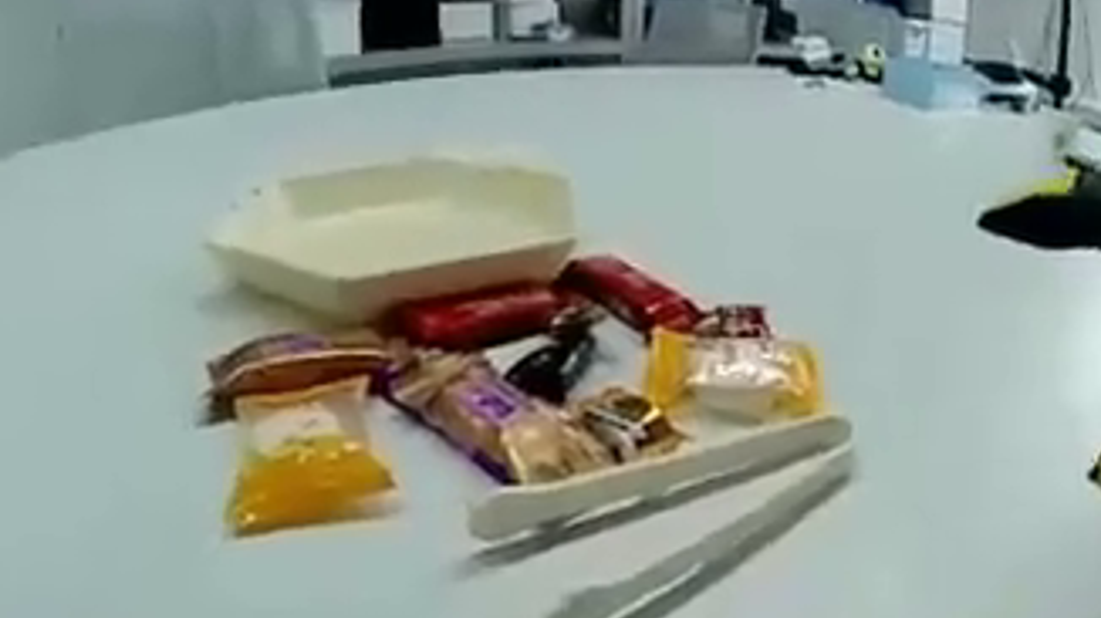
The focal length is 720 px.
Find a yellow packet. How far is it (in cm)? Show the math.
Pixel: (751, 379)
Opposite edges: (646, 370), (818, 384)
Span in the image = sqrt((818 - 646)^2 + (384 - 370)^2) = 173 px
Actual span: about 6.9 cm
Distance = focal length * actual span / span in the image = 720 * 6.9 / 173 = 28.7 cm
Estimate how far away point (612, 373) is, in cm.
29.6
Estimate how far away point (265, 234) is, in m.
0.40
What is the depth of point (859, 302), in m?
0.36
